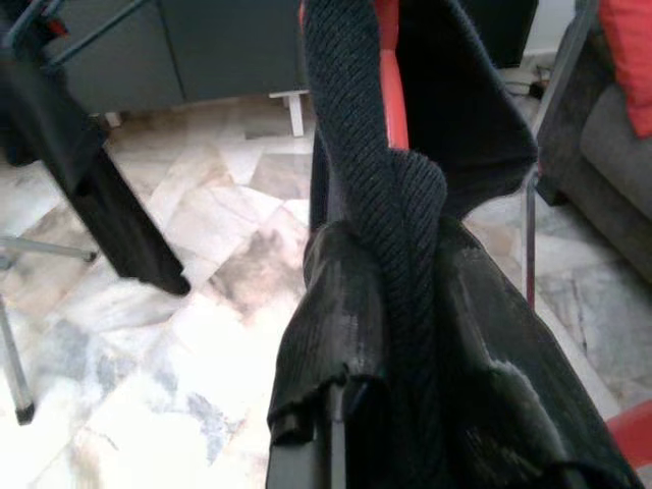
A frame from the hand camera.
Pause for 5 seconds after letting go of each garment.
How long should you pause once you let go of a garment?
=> 5 seconds
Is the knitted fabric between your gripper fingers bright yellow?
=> No, the knitted fabric is dark, close to black or navy.
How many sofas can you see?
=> One sofa is partly visible.
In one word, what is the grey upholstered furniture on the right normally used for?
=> Sitting
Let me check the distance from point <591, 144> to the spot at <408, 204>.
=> 1129 millimetres.
